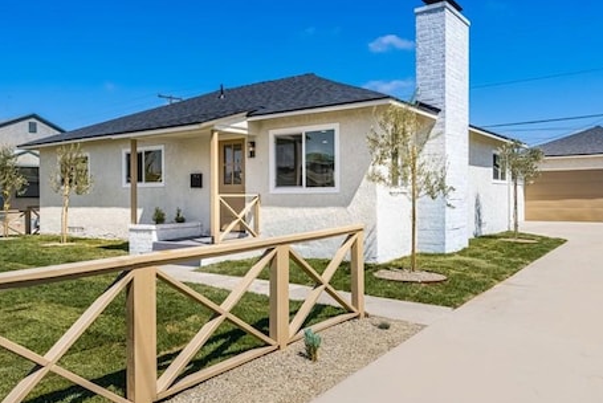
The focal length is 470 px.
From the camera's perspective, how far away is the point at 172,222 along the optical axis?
42.6 feet

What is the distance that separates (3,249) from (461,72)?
12932 mm

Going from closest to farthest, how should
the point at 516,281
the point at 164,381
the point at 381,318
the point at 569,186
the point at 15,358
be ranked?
the point at 164,381, the point at 15,358, the point at 381,318, the point at 516,281, the point at 569,186

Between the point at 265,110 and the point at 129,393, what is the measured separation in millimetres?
8421

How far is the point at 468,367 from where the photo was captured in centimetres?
431

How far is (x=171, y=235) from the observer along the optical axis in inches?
459

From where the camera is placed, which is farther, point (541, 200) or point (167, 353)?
point (541, 200)

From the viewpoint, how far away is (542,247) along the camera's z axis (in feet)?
41.9

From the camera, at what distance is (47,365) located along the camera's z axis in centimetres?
266

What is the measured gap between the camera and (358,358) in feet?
14.9

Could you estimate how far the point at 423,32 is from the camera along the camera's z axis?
11.2 metres

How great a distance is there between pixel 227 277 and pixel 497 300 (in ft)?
14.6

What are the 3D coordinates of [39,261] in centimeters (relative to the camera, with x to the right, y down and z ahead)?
(-590, 135, 1013)

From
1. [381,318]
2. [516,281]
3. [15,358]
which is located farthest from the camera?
[516,281]

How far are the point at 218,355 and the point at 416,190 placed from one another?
18.5ft

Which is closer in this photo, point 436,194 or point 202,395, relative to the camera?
point 202,395

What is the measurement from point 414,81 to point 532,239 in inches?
268

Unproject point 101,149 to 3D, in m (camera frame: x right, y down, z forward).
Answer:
(-6.53, -1.71, 14.77)

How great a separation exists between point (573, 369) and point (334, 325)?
2.36 m

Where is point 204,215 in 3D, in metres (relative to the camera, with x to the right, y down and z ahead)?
(-2.65, 0.37, 12.53)

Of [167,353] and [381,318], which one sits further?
[381,318]

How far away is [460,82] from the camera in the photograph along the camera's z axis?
38.7 ft

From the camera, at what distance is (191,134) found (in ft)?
39.7
